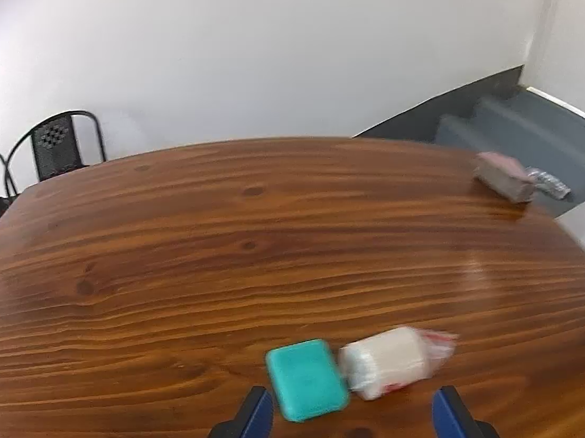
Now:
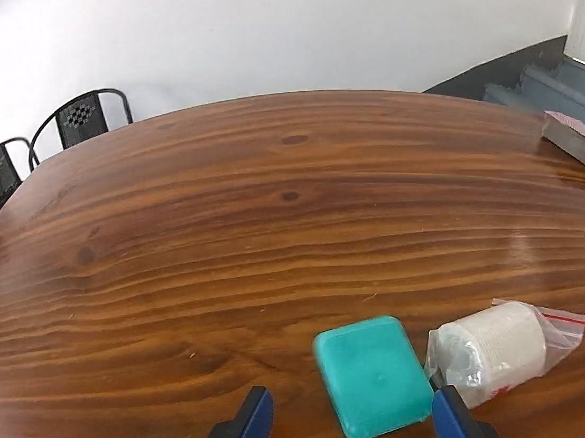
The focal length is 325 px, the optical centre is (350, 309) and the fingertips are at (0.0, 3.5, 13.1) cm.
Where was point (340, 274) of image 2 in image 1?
[285, 308]
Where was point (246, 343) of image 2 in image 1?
[218, 358]
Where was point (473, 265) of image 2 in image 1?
[390, 299]
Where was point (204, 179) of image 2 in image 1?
[180, 226]
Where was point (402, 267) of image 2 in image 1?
[332, 302]
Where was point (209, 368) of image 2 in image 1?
[192, 375]
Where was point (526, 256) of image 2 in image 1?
[438, 289]
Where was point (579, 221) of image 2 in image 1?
[500, 255]
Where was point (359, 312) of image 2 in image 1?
[298, 336]
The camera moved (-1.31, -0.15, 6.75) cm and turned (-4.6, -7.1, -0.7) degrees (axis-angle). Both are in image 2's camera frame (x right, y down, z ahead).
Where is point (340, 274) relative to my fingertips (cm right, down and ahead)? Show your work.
In image 1: (285, 308)
Lens distortion: small
With the camera's turn undone = (285, 308) rotated by (4.6, 7.1, 0.7) degrees = (326, 282)
Parallax in x = 326 - 340 = -14 px
Pixels from centre = 326 - 350 = -24 px
Depth = (focal length * move right - pixels from centre * move ahead) / parallax = (325 * (-1.31) - (-24) * 6.75) / (-14) = (-425.75 - (-162)) / (-14) = -263.75 / (-14) = 18.8 cm
Right of the camera = (x - centre x) * depth / focal length = (340 - 350) * 18.8 / 325 = -0.6 cm
Down from the camera = (y - centre y) * depth / focal length = (274 - 309) * 18.8 / 325 = -2.0 cm
From the fingertips = (right, down, depth) - fingertips = (-0.6, -2.0, 18.8) - (0.0, 3.5, 13.1) = (-0.6, -5.5, 5.7) cm
If I closed now, would that point be between the fingertips? no
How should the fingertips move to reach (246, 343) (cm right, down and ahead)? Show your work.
In image 1: (218, 358)
Lens distortion: too large to triangulate
Depth: about 15.2 cm
Right of the camera: about -5.0 cm
Down from the camera: about 1.7 cm
From the fingertips = (right, down, depth) - fingertips = (-5.0, 1.7, 15.2) - (0.0, 3.5, 13.1) = (-5.0, -1.8, 2.1) cm
If I closed now, would that point be between the fingertips? no
